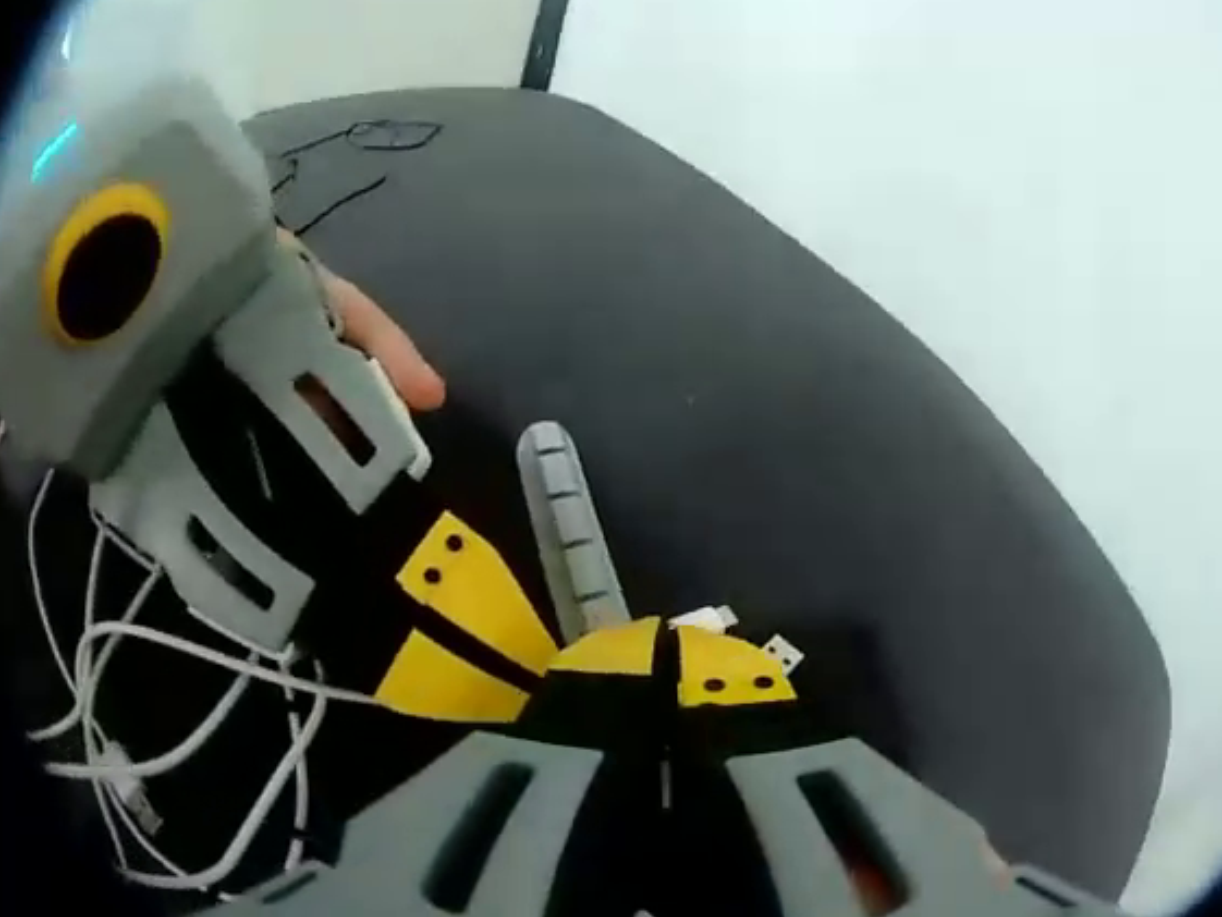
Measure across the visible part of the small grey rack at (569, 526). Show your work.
Actual span ≈ 2.0 cm
Opposite edges: (535, 539), (598, 519)
Span in pixels = √((598 − 535)² + (539 − 519)²) = 66 px
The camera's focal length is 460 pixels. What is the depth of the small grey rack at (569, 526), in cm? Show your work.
Depth = focal length × actual span / span in pixels = 460 × 2.0 / 66 = 13.9 cm
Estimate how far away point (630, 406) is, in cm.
18.1
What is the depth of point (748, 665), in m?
0.08
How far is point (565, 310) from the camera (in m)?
0.21
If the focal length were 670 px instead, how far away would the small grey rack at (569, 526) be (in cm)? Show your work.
Depth = focal length × actual span / span in pixels = 670 × 2.0 / 66 = 20.3 cm
